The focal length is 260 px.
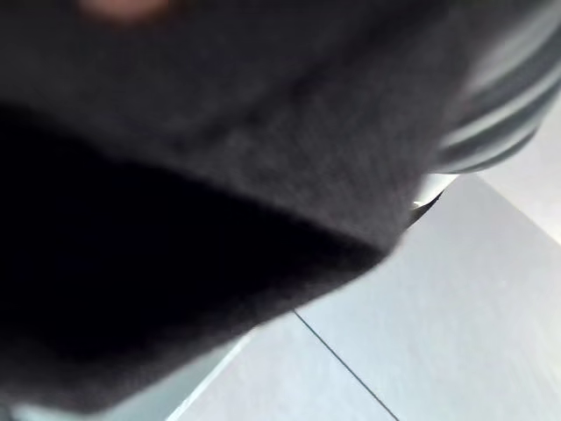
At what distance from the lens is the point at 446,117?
0.06m

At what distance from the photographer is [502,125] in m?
0.08

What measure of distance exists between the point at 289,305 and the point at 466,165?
8.9 cm

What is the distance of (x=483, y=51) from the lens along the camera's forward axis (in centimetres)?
6.8

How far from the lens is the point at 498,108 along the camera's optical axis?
0.07 meters

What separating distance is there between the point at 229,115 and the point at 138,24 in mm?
27

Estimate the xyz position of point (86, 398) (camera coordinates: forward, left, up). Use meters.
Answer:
(0.046, 0.035, -0.032)

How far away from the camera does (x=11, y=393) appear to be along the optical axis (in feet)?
0.14

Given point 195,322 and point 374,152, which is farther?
point 374,152

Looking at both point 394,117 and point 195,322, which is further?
point 394,117

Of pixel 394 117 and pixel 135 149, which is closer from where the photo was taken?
pixel 135 149

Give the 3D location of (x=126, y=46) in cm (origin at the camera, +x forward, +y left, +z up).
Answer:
(6.2, 3.8, 4.0)

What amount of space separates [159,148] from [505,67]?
0.309 feet

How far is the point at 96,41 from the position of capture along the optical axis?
61 mm

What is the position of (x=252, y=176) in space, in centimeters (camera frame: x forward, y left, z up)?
(5.3, 0.7, 0.9)

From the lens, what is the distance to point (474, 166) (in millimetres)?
104

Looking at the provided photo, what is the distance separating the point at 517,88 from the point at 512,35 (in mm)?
18

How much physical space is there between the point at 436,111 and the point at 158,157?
2.44 inches

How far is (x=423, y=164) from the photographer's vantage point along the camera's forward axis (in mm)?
63

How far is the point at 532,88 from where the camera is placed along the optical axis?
0.06m
